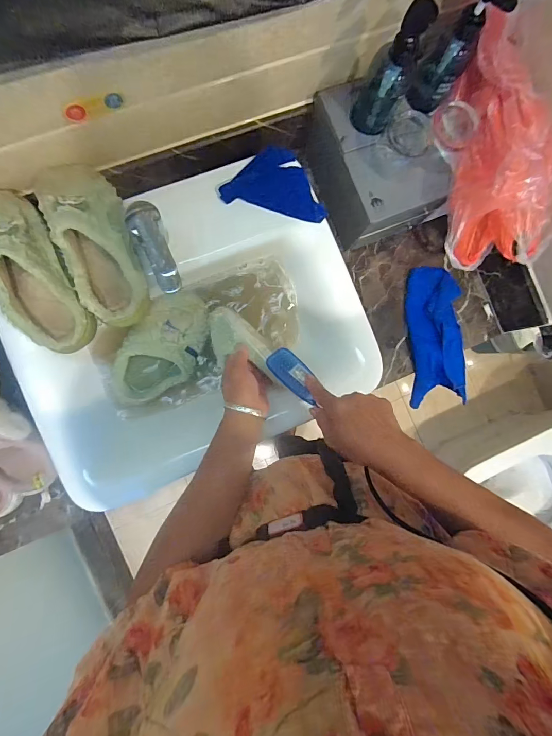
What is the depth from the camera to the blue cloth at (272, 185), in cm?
58.2
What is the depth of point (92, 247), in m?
0.471
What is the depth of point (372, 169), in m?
0.556
